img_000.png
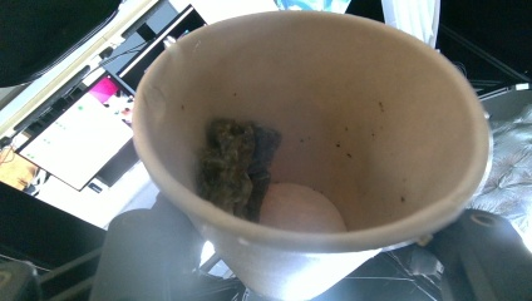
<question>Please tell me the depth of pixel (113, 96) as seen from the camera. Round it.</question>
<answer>1.5 m</answer>
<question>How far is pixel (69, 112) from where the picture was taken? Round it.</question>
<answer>1.4 m</answer>
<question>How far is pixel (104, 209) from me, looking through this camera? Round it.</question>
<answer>1.9 m</answer>
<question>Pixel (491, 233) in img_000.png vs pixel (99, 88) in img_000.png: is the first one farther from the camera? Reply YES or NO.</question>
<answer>NO</answer>
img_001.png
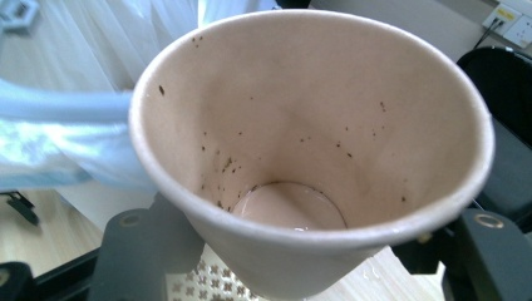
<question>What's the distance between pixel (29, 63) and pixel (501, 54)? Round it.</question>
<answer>0.9 m</answer>
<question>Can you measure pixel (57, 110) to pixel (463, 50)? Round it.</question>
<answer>1.5 m</answer>
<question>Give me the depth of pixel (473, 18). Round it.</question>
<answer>1.1 m</answer>
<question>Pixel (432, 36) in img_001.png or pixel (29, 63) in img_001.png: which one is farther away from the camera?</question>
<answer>Pixel (432, 36) in img_001.png</answer>
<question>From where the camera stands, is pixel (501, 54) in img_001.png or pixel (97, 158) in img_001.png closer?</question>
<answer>Pixel (97, 158) in img_001.png</answer>
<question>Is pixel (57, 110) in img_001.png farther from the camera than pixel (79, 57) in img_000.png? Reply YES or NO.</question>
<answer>NO</answer>
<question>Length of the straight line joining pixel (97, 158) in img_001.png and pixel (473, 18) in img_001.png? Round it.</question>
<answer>1.5 m</answer>
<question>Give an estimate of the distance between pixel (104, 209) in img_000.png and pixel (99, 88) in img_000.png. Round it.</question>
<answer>0.9 m</answer>
